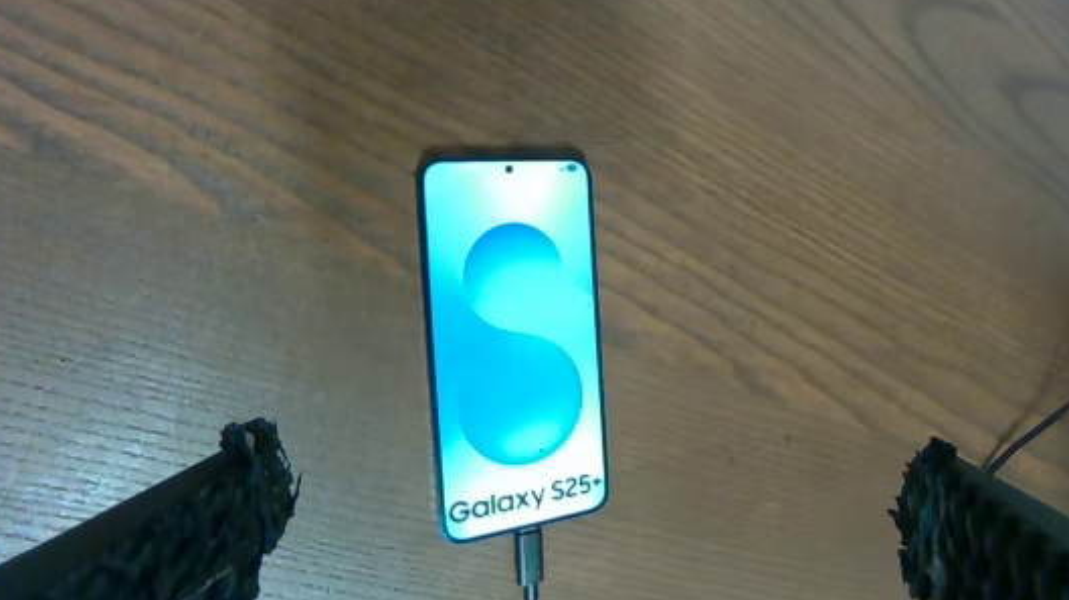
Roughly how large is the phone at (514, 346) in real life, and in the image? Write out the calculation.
Physical size ≈ 15.9 cm
Edges: (502, 150), (525, 527)
Size in the image = sqrt((525 - 502)^2 + (527 - 150)^2) = 378 px
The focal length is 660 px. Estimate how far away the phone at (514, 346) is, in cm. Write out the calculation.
Depth = focal length * physical size / size in the image = 660 * 15.9 / 378 = 27.8 cm
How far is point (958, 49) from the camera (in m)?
0.410
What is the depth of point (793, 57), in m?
0.352
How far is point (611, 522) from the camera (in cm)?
30.4
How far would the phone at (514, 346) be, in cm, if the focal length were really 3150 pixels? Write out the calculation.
Depth = focal length * physical size / size in the image = 3150 * 15.9 / 378 = 132.5 cm
